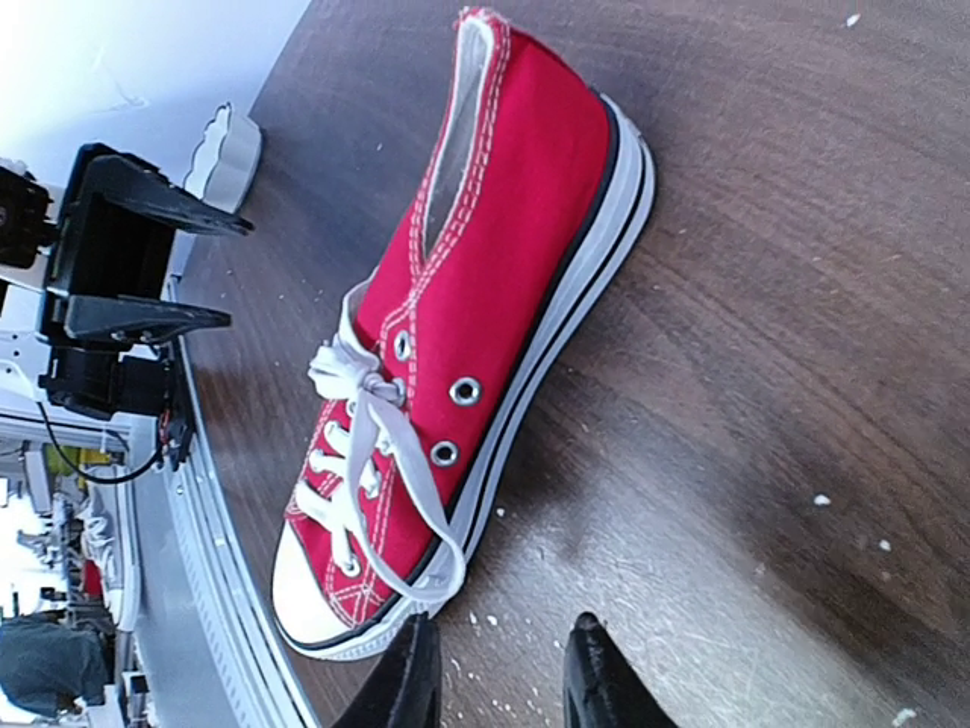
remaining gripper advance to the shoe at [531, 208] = 7.8 centimetres.
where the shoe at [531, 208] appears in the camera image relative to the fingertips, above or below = Above.
